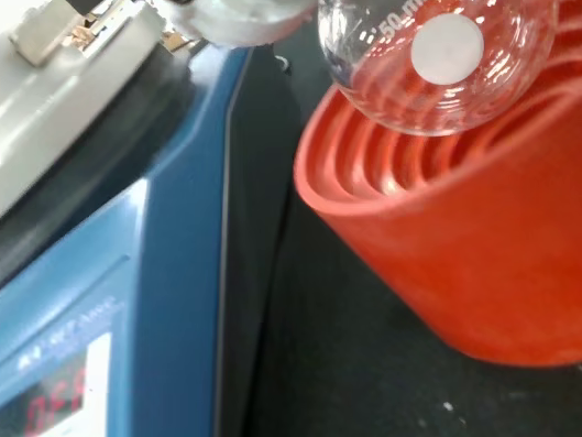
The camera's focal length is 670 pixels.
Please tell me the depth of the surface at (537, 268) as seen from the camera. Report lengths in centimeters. 11.6 cm
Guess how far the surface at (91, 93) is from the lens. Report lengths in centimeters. 22.1 cm
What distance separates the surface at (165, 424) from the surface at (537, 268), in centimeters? 8.5 cm
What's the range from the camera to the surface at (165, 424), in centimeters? 14.8 cm
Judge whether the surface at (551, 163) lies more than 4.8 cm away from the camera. Yes
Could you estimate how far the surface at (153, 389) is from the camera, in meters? 0.151 m
